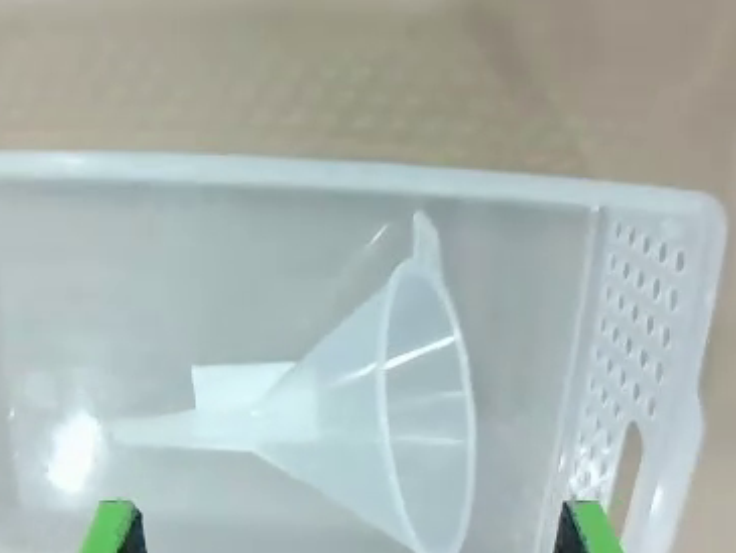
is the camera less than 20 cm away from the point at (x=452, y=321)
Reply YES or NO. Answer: NO
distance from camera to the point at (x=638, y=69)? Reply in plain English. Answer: Roughly 25.5 cm.
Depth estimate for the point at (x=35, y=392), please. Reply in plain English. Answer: I'd estimate 28.2 cm.
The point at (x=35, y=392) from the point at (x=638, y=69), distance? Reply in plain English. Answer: My estimate is 27.3 cm.
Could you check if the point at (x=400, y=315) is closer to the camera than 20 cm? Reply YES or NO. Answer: NO
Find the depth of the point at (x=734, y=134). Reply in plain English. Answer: It's about 26.0 cm away.
